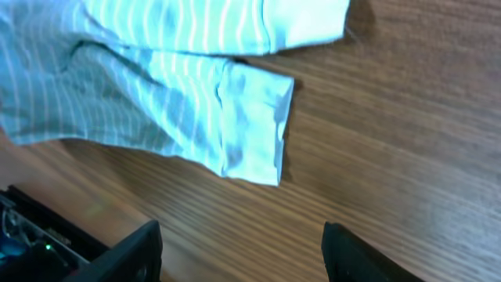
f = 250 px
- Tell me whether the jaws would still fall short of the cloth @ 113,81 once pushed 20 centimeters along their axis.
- No.
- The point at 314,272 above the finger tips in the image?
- No.
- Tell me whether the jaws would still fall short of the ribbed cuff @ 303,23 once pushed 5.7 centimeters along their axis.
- No.
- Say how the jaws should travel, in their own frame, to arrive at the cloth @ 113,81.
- Left 0.090 meters, up 0.037 meters, forward 0.096 meters.
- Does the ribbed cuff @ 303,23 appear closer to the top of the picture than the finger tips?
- Yes.
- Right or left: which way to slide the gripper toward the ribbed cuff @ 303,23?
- Right.
